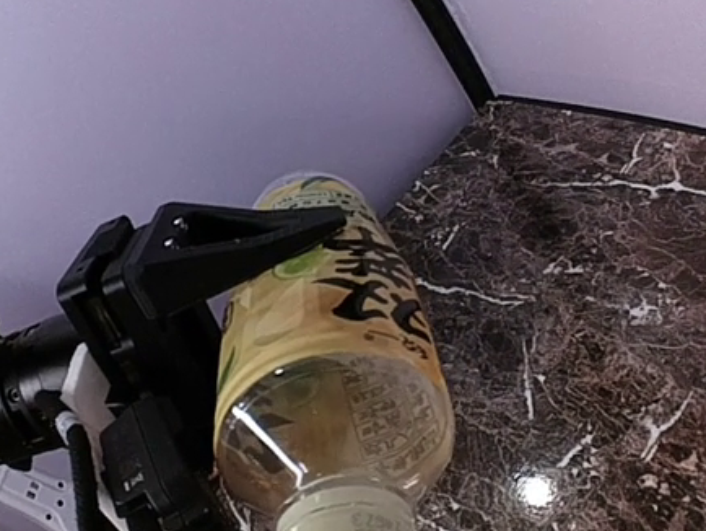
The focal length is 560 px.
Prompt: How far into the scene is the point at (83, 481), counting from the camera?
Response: 12.8cm

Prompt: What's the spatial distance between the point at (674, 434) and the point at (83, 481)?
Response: 42.0cm

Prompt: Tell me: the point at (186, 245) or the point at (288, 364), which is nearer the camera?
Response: the point at (288, 364)

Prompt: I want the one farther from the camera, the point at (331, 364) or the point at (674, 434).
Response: the point at (674, 434)

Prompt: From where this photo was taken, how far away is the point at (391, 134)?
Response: 80.1cm

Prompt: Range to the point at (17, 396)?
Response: 19.3cm

